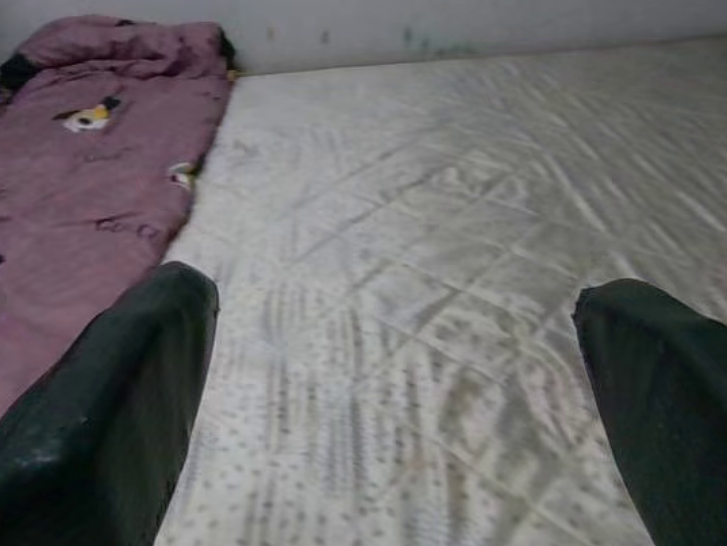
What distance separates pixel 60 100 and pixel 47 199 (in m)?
0.387

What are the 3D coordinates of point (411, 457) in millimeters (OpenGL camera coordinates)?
(41, -159, -479)

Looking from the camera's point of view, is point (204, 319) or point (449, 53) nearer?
point (204, 319)

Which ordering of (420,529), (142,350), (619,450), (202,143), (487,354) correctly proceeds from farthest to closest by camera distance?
1. (202,143)
2. (487,354)
3. (420,529)
4. (619,450)
5. (142,350)

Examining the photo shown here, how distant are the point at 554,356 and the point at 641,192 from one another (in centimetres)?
36.0

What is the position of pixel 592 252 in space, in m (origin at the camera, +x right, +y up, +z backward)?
(0.281, 0.026, -0.686)

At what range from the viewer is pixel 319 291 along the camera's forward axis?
2.148ft

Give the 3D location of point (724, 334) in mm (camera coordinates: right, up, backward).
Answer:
(49, -8, -76)

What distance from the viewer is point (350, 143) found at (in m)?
0.955

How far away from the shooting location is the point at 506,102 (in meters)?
1.057

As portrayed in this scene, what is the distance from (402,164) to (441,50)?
526 millimetres

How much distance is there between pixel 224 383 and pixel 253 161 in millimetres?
475

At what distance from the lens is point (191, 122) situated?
39.09 inches

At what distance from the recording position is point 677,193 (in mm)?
779

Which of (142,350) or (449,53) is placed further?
(449,53)

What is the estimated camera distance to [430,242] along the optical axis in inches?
28.31

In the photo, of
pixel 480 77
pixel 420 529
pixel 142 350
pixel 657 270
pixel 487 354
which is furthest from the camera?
pixel 480 77

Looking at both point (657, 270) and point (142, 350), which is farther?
point (657, 270)

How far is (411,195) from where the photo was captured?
81.2 centimetres

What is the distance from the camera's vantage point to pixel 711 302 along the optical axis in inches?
23.88

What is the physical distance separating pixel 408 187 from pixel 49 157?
607 millimetres

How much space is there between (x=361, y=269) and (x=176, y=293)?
0.598 m

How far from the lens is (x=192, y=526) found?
44.3cm
